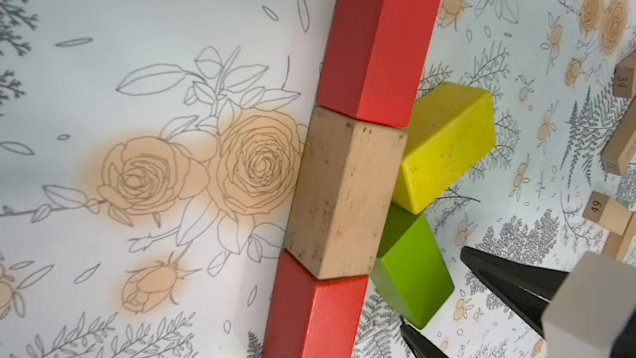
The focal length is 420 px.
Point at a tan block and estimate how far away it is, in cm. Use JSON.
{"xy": [345, 194], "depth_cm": 15.6}
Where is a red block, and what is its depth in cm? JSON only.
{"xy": [380, 32], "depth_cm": 14.6}
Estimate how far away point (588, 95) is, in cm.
31.5
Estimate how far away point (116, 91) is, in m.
0.13
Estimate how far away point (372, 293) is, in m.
0.23
